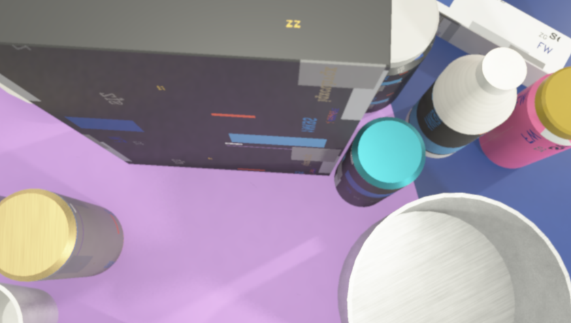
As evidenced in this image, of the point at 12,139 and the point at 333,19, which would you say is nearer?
the point at 333,19

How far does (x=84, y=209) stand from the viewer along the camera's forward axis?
0.403m

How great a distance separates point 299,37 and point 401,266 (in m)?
0.317

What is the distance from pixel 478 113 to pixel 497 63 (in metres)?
0.043

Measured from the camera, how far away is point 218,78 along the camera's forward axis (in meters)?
0.244

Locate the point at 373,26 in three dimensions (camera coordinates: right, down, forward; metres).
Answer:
(0.038, -0.057, 0.221)

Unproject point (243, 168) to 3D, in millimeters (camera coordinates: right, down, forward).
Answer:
(-40, 7, 488)

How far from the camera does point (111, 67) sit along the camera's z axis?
0.782 feet

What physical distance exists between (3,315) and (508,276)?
1.512 ft

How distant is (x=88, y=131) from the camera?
14.61 inches

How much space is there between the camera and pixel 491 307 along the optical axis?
0.473 meters

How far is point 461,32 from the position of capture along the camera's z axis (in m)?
0.500

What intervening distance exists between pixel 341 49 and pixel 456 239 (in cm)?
32.2

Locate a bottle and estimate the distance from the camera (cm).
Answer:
(467,100), 38.0 cm

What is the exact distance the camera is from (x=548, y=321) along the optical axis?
0.416m

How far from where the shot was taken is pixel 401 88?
0.462 m

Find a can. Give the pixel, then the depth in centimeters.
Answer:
(54, 236), 36.6 centimeters

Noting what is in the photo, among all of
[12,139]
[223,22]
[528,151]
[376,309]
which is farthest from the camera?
[12,139]

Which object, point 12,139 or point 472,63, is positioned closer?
point 472,63
